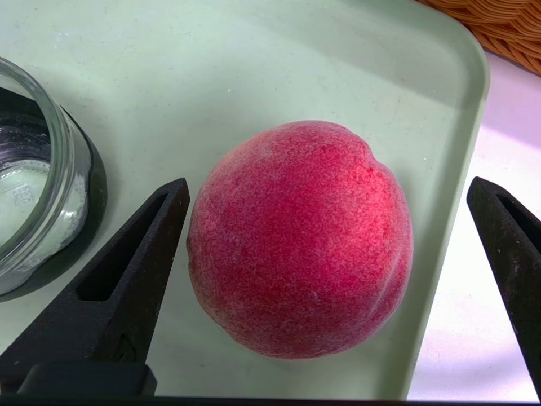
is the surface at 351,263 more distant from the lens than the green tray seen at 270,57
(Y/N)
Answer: N
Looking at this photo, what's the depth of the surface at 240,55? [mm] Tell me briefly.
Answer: 181 mm from the camera.
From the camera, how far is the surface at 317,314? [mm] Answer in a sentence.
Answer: It's about 88 mm away.
